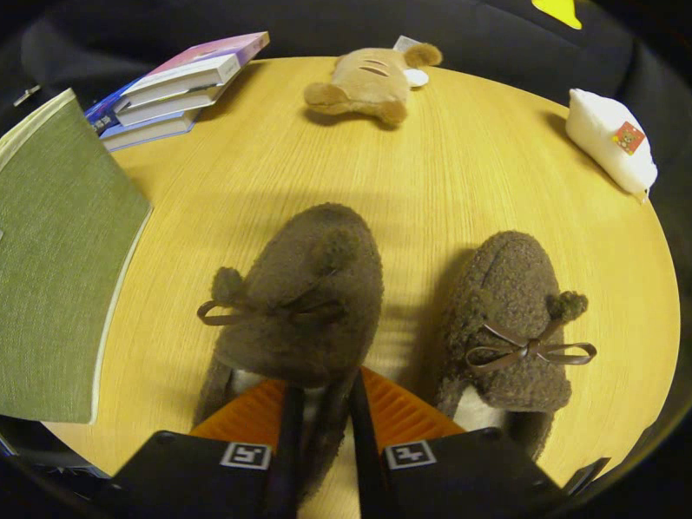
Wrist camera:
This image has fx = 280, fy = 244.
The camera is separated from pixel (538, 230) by twenty-two centimetres.
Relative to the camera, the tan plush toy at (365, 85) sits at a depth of twenty-six centimetres.
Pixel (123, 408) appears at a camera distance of fifteen centimetres.
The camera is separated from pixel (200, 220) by twenty-four centimetres.
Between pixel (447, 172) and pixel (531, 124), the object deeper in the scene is pixel (531, 124).
